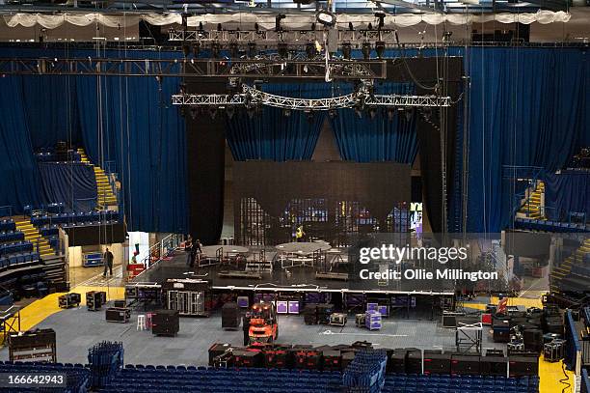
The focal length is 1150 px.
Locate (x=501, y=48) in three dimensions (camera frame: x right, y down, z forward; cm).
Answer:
(658, -469, 3662)

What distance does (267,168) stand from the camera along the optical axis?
119ft

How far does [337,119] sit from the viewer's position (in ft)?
125

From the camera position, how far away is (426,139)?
120 ft

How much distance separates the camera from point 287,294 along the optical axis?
99.6 feet

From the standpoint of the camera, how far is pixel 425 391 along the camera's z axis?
2153 centimetres

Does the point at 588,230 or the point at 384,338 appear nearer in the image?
the point at 384,338

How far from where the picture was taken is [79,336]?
2827cm

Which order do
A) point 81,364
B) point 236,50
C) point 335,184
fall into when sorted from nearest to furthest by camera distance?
point 81,364
point 236,50
point 335,184

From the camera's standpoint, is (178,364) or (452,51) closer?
(178,364)

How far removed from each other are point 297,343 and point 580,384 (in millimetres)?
7870

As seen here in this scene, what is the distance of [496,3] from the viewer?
119 ft

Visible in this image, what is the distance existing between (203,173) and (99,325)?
966 centimetres

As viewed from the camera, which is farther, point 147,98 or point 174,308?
point 147,98

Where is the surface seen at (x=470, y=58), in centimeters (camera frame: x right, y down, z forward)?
(559, -438, 3659)

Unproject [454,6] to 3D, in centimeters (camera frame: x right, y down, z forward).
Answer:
(501, -596, 3612)

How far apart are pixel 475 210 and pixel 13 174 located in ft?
48.4

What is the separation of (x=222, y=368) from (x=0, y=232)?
12985mm

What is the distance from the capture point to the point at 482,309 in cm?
3022

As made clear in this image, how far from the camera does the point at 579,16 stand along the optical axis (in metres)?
35.8

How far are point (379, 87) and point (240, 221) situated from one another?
6291 millimetres

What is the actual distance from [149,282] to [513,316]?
31.6 ft

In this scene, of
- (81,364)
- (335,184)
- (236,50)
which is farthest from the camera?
(335,184)
